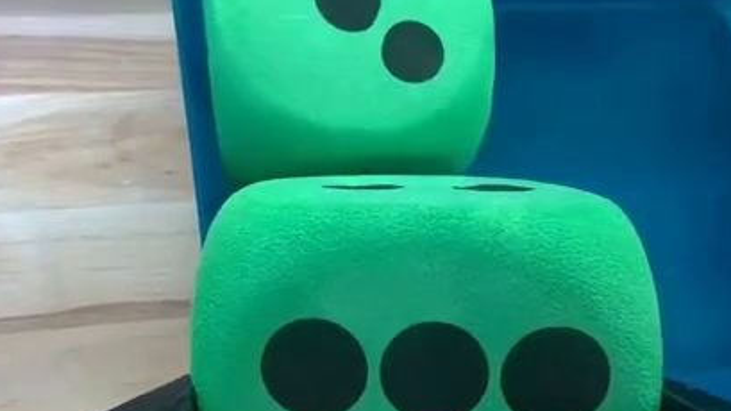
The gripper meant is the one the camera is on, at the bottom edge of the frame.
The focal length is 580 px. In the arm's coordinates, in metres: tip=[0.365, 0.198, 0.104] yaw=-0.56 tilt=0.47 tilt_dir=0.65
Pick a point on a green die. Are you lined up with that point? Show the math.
Green die: at (426, 340)
Where the gripper would land: (423, 393)
Error right in the image ≈ -0.005 m
Error up in the image ≈ 0.010 m
Image right, in the arm's axes = (cos(yaw), sin(yaw)) = (cos(-0.56), sin(-0.56)) = (0.847, -0.531)
Image up, in the arm's axes = (-sin(yaw), cos(yaw)) = (0.531, 0.847)
Move = error right · image right + error up · image up = -0.005 · (0.847, -0.531) + 0.010 · (0.531, 0.847) = (0.001, 0.011) m
Goal = tip + move = (0.365, 0.198) + (0.001, 0.011) = (0.366, 0.209) m
Length of the move = √(0.001² + 0.011²) = 0.011 m
Lined up (within 0.02 m)? 0.011 < 0.02, so yes
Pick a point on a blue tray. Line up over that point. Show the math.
Blue tray: at (715, 90)
Where the gripper would land: (423, 393)
Error right in the image ≈ 0.166 m
Error up in the image ≈ 0.122 m
Image right, in the arm's axes = (cos(yaw), sin(yaw)) = (cos(-0.56), sin(-0.56)) = (0.847, -0.531)
Image up, in the arm's axes = (-sin(yaw), cos(yaw)) = (0.531, 0.847)
Move = error right · image right + error up · image up = 0.166 · (0.847, -0.531) + 0.122 · (0.531, 0.847) = (0.205, 0.015) m
Goal = tip + move = (0.365, 0.198) + (0.205, 0.015) = (0.570, 0.213) m
Length of the move = √(0.205² + 0.015²) = 0.206 m
Lined up already (within 0.02 m)? 0.206 ≥ 0.02, so no
